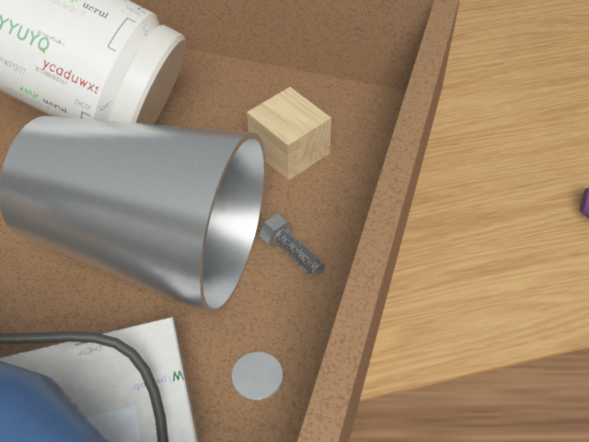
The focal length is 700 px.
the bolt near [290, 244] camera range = 36.9 cm
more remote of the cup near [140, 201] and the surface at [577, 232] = The surface at [577, 232]
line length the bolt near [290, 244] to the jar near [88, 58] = 13.7 cm
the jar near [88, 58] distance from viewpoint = 34.6 cm
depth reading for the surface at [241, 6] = 44.9 cm
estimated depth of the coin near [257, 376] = 33.3 cm
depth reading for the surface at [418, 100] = 34.9 cm
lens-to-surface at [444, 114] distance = 45.1 cm
